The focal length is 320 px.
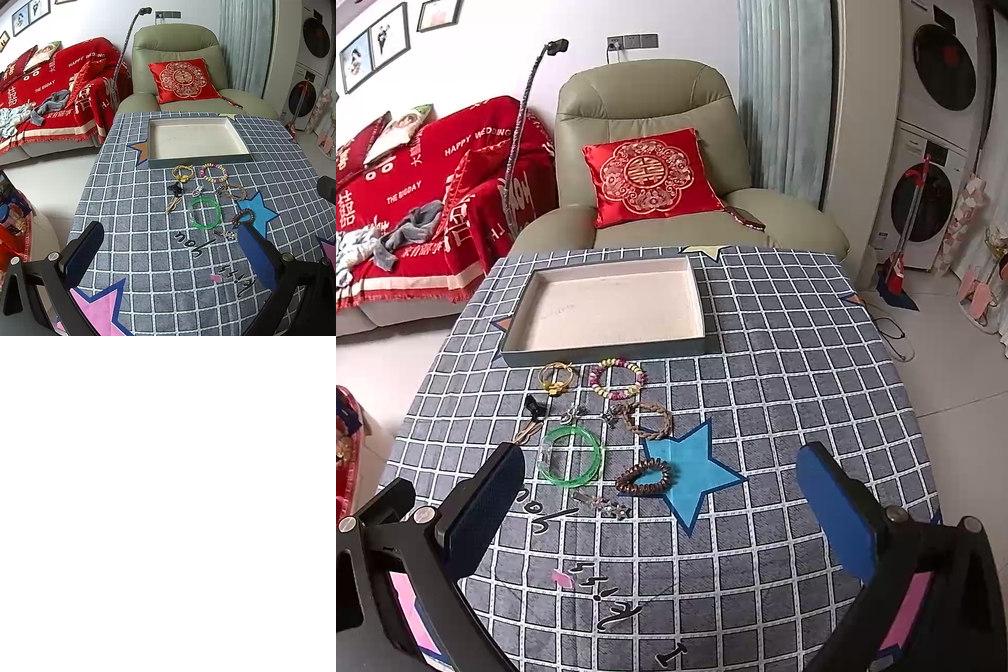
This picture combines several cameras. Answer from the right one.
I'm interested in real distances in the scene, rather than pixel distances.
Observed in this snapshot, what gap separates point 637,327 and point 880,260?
1.624 meters

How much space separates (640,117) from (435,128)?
3.779ft

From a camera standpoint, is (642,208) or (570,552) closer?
(570,552)

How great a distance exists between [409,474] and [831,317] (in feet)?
2.279

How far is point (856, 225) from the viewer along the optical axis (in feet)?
3.659

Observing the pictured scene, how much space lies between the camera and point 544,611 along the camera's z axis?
0.211m

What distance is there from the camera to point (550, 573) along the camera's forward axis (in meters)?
0.242

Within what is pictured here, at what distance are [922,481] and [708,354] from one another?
349 mm

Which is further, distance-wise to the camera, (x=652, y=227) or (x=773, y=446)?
(x=652, y=227)

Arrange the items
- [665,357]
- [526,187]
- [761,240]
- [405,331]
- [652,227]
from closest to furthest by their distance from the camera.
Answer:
[665,357] → [761,240] → [652,227] → [526,187] → [405,331]

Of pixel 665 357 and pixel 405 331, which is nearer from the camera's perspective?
pixel 665 357

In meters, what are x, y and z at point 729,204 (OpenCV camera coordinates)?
(0.204, -0.466, 1.064)

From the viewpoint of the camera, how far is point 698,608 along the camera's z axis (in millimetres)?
221

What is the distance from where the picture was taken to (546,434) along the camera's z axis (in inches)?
14.21

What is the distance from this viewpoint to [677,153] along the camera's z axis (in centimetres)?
99.7

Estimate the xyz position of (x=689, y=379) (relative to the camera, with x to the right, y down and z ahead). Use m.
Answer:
(0.022, 0.056, 0.417)

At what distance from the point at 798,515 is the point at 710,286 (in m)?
0.392

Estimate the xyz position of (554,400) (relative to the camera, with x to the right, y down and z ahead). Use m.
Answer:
(-0.154, 0.084, 0.395)

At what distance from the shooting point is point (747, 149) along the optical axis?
1.193 metres

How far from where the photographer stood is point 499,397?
39.9 centimetres

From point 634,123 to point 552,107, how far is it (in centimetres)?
68.8

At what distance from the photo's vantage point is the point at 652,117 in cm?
107.2

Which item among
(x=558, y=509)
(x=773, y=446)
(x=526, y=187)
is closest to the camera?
(x=558, y=509)
